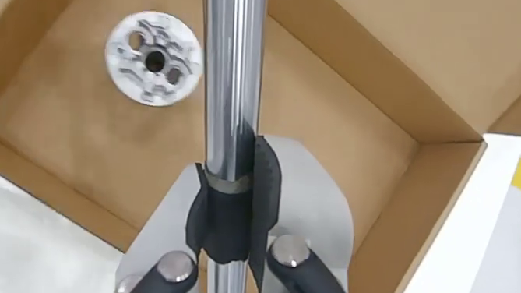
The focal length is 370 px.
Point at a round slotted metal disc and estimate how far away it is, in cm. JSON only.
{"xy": [153, 53], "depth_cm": 22.8}
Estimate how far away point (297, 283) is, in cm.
7.9
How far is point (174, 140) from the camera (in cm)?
28.6
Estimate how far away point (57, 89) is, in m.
0.26
